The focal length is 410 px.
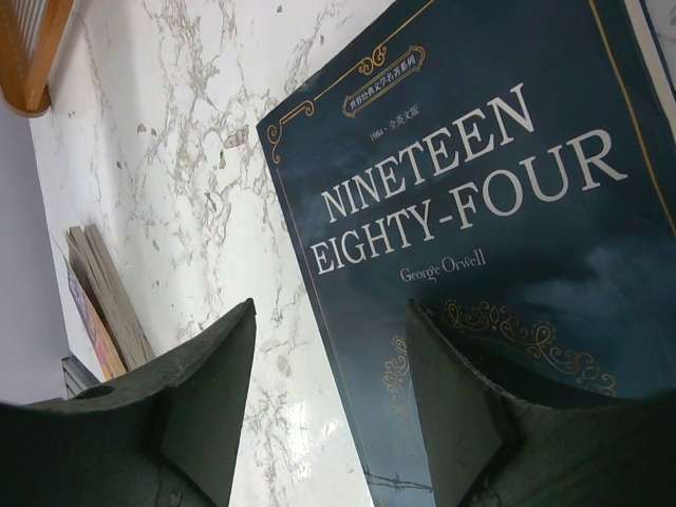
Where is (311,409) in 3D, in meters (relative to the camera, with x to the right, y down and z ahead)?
(-0.014, 0.088, 0.234)

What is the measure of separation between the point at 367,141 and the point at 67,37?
0.392 meters

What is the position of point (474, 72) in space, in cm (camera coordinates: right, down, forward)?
(3.9, -5.1, 11.5)

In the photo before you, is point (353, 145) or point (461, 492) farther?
point (353, 145)

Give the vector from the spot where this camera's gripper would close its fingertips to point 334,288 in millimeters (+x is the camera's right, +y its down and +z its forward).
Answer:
(1, -6, 29)

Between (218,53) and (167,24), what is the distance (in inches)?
2.49

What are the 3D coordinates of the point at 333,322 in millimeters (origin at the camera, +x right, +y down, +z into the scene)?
(-1, 30, 183)

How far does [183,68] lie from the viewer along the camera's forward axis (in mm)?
260

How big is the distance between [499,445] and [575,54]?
87 millimetres

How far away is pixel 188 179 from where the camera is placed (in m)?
0.280

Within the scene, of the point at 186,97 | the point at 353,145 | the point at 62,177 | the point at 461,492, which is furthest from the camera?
the point at 62,177

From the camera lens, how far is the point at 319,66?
0.183m

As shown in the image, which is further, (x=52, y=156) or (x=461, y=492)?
(x=52, y=156)

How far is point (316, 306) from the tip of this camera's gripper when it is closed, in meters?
0.041

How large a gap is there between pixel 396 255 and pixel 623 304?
7.2 cm

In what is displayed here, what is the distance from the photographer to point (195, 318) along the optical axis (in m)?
0.311

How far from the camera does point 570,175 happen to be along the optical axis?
10.2cm

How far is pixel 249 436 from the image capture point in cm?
28.9

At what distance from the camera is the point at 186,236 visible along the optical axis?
297 mm

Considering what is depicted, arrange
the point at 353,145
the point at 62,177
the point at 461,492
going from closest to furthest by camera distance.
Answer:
the point at 461,492 → the point at 353,145 → the point at 62,177

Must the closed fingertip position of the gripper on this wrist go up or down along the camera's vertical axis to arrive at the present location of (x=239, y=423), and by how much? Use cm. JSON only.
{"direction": "down", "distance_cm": 2.9}

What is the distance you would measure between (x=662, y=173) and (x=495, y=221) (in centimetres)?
4.1

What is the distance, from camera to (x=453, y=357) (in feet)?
0.304

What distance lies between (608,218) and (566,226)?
1.0cm

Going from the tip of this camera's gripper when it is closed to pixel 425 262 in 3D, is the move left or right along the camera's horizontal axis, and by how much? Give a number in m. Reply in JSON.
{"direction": "right", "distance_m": 0.033}

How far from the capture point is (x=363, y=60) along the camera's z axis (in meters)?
0.145

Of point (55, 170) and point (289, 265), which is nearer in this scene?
point (289, 265)
